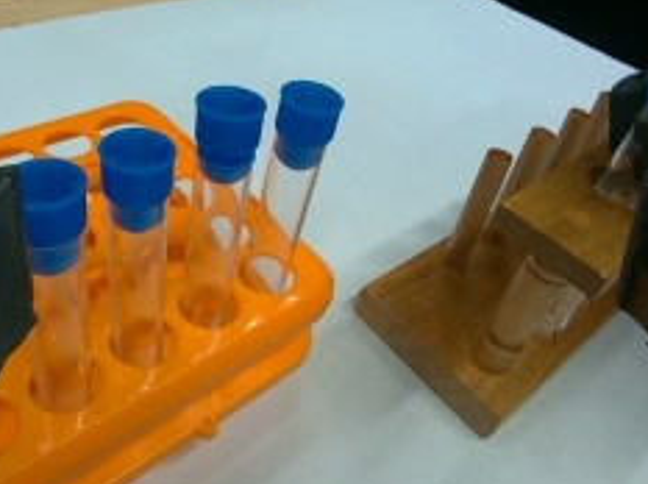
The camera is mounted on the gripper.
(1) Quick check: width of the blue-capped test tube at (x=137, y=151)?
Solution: 0.5 inches
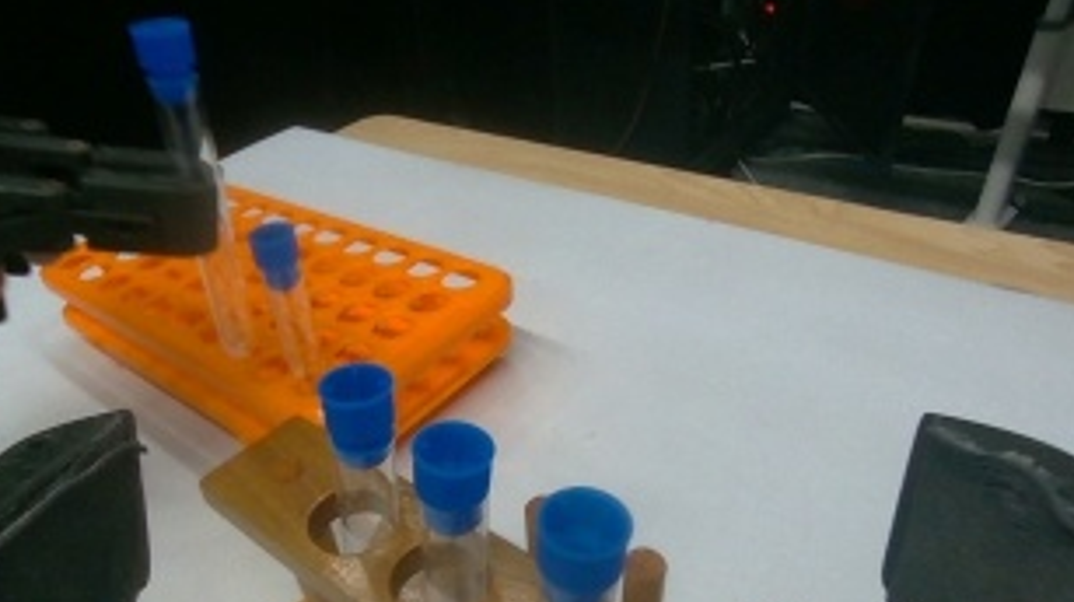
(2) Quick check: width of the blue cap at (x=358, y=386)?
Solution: 0.5 inches
